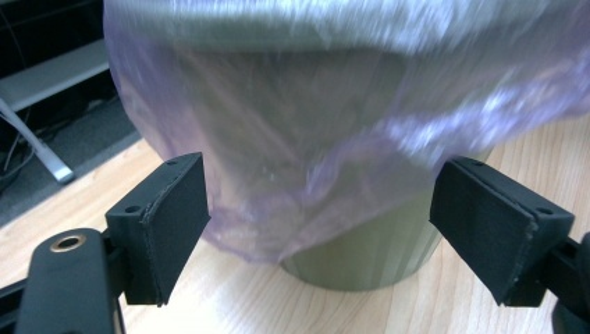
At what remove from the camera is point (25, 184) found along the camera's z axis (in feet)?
4.585

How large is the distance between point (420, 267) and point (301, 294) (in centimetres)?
9.2

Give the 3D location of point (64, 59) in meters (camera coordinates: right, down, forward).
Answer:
(-1.185, -0.556, 1.540)

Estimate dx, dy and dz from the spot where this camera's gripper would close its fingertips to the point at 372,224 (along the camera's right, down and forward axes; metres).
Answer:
(0.031, 0.023, 0.045)

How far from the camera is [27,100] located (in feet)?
4.756

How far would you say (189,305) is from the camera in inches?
8.89

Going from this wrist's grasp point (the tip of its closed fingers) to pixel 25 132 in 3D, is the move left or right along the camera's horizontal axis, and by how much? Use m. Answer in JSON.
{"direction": "left", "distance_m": 1.310}

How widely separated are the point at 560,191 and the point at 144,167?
42.2 centimetres

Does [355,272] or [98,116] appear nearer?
[355,272]

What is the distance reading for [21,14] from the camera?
4.727ft

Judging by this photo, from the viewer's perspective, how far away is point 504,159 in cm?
29.9

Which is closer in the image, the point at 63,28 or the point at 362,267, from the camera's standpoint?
the point at 362,267

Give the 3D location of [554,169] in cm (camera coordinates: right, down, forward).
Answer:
(24.6, 0.2, 28.3)

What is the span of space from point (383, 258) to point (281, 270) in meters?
0.088

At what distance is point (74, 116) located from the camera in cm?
178.2

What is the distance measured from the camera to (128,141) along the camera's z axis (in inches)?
61.47

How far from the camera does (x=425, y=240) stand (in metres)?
0.183

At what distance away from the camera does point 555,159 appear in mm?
292

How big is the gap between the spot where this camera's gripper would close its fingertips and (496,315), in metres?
0.173

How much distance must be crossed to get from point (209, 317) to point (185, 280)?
0.130 ft

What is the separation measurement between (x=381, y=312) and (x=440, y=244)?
0.074 metres

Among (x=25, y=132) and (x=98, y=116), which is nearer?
(x=25, y=132)

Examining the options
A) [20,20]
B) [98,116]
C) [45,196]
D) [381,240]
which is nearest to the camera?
[381,240]

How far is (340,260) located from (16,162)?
195.9 cm

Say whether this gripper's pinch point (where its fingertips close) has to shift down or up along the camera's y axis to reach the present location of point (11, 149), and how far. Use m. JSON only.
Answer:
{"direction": "up", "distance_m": 0.097}

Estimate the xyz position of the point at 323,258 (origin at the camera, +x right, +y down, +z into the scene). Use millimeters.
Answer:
(18, 57, 190)

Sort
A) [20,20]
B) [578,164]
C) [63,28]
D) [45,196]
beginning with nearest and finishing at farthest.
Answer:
1. [578,164]
2. [45,196]
3. [20,20]
4. [63,28]
